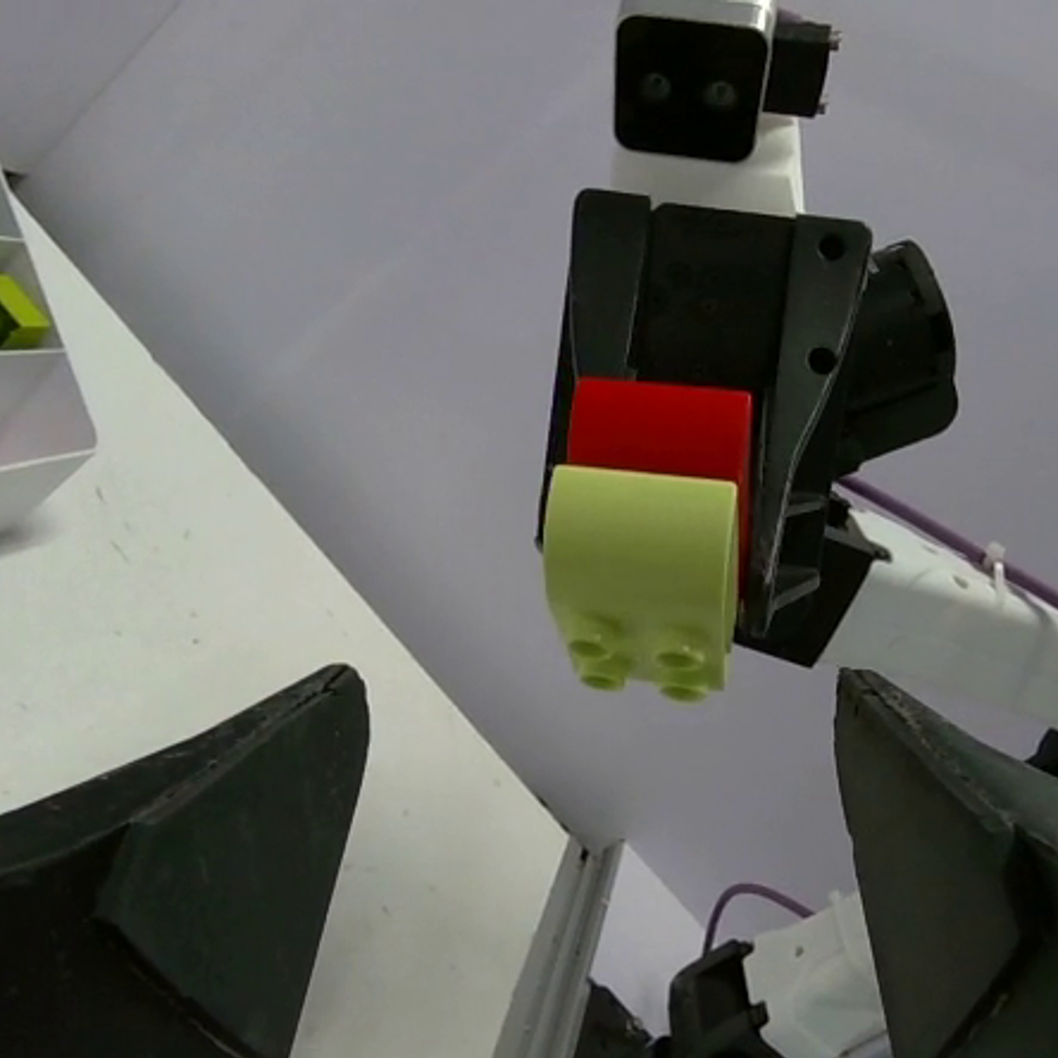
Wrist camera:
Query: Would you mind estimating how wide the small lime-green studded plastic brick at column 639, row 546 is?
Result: 1.3 in.
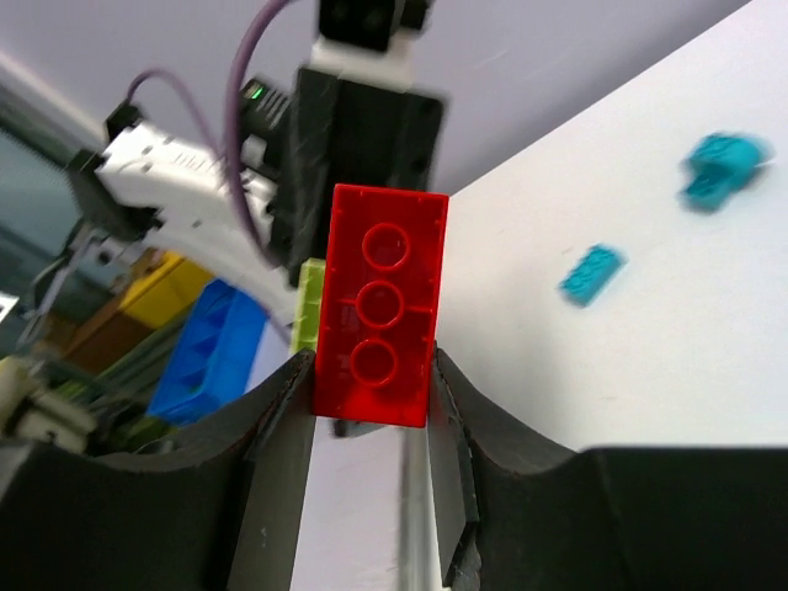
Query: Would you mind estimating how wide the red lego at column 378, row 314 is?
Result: 1.2 in.
